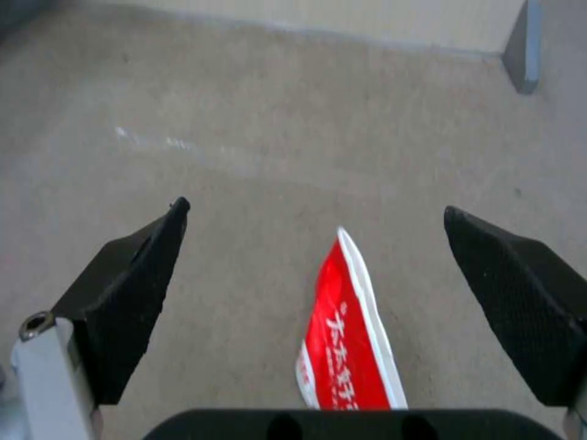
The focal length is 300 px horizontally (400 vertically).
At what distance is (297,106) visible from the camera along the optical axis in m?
0.560

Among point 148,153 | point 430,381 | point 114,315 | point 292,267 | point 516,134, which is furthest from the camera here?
point 516,134

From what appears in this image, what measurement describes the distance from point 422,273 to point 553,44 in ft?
2.533

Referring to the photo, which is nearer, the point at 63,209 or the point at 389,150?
the point at 63,209

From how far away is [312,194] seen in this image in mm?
438

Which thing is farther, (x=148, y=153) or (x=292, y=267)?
(x=148, y=153)

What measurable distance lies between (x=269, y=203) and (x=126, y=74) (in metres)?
0.399

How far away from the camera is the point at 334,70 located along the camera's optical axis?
0.643m

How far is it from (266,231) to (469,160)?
0.356m

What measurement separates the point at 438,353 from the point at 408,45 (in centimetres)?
61.3

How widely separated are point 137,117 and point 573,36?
43.42 inches

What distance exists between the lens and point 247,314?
333 mm

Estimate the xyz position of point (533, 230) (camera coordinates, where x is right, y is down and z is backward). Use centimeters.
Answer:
(33.7, 0.6, -41.8)

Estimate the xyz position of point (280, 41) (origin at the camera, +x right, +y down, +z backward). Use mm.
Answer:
(-32, -323, -701)

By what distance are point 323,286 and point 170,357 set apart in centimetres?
16.4

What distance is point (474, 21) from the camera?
71.4 centimetres

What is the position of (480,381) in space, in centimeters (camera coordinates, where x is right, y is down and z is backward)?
(19.0, 12.1, -30.5)

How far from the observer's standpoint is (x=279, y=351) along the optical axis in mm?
313

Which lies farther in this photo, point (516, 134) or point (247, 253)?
point (516, 134)

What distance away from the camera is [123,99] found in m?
0.546

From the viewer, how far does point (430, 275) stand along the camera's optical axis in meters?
0.371

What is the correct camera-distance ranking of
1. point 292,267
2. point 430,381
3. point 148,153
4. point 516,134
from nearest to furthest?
1. point 430,381
2. point 292,267
3. point 148,153
4. point 516,134

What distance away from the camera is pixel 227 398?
28.6 centimetres
